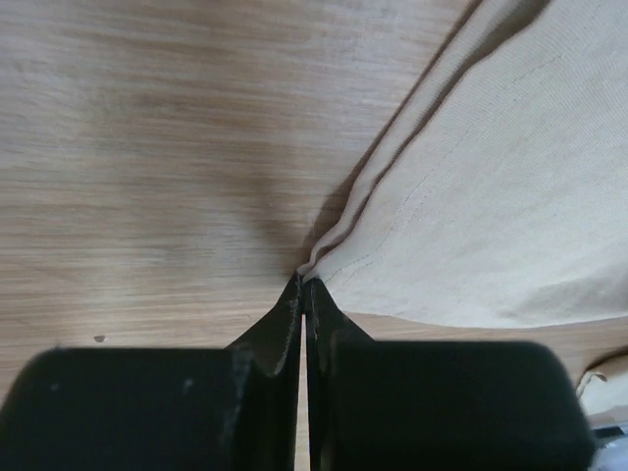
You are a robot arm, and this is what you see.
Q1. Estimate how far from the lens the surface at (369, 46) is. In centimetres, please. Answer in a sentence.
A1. The range from the camera to the surface at (369, 46) is 9.3 centimeters.

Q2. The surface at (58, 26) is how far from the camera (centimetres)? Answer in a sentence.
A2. The surface at (58, 26) is at a depth of 7.8 centimeters.

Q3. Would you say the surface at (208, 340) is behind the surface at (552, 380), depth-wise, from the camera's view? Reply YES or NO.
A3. YES

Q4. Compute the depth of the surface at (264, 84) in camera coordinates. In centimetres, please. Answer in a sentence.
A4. The distance from the camera to the surface at (264, 84) is 9.5 centimeters.

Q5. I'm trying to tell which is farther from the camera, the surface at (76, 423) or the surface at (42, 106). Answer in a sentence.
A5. Between the surface at (76, 423) and the surface at (42, 106), the object deeper in the scene is the surface at (42, 106).

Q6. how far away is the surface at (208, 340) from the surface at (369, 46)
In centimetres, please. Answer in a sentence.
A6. The Euclidean distance from the surface at (369, 46) to the surface at (208, 340) measures 13.3 centimeters.

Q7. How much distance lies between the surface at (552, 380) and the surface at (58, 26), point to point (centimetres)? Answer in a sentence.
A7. Measured in 3D, the distance from the surface at (552, 380) to the surface at (58, 26) is 10.2 centimeters.

